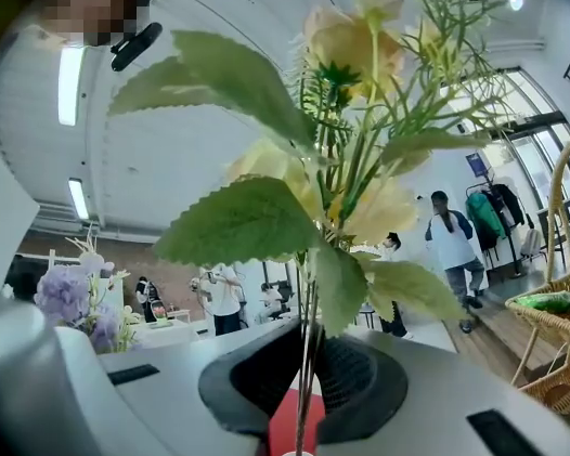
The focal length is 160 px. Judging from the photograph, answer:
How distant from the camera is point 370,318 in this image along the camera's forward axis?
86.45 inches

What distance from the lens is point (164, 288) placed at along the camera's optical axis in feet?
10.819

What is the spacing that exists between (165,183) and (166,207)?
825 mm

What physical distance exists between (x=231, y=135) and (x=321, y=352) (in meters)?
2.399

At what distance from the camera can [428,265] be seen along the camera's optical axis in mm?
1766

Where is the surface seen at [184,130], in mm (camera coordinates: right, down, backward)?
(-1232, -1180, -1735)

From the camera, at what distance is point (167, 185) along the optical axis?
2.580m

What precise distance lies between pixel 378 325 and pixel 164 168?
407.6 centimetres

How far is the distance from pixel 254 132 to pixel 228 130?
326 millimetres

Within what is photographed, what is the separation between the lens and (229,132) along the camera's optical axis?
6.321 feet

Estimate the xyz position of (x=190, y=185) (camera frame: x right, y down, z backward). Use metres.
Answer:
(-1.694, -0.762, -2.763)

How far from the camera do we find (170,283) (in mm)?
3443

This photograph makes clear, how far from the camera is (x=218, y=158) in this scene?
7.632 ft

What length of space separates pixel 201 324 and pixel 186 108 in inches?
161.72

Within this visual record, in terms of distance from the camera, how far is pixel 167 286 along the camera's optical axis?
3361mm

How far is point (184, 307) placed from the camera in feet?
11.096

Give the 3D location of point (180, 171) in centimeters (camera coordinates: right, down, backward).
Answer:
(-165.7, -89.7, -238.0)

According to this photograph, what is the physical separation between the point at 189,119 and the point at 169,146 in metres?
0.526
